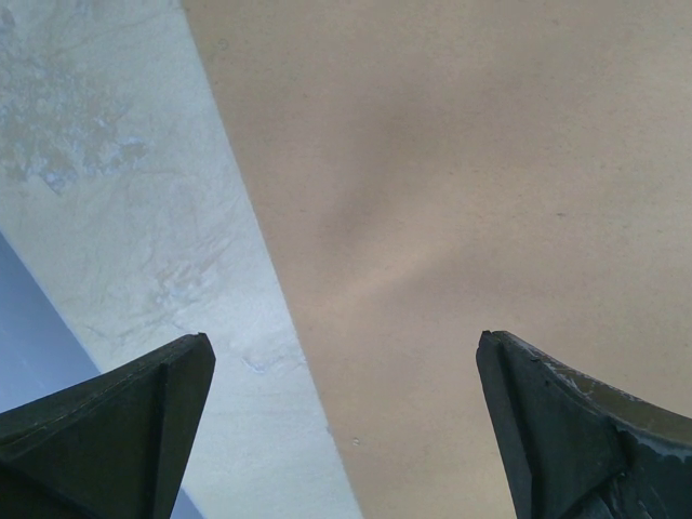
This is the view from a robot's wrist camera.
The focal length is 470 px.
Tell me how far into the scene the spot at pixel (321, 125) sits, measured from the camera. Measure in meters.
roughly 0.230 meters
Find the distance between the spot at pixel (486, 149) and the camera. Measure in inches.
roughly 8.5 inches
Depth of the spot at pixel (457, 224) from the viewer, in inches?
roughly 9.1 inches
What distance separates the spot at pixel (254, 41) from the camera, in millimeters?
roughly 224 millimeters
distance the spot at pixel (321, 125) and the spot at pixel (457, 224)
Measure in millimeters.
roughly 83 millimeters
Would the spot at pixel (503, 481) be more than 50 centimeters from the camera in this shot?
no
